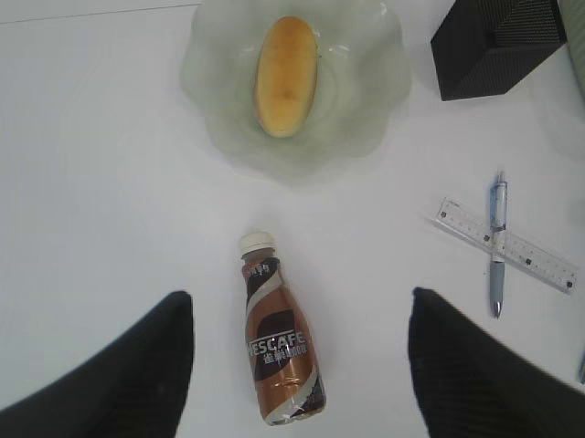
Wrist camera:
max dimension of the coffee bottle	16 cm.
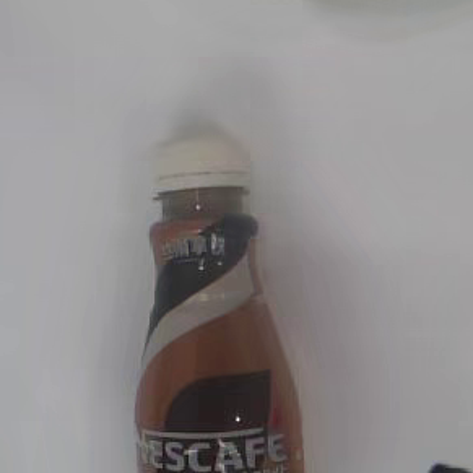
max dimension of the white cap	3 cm.
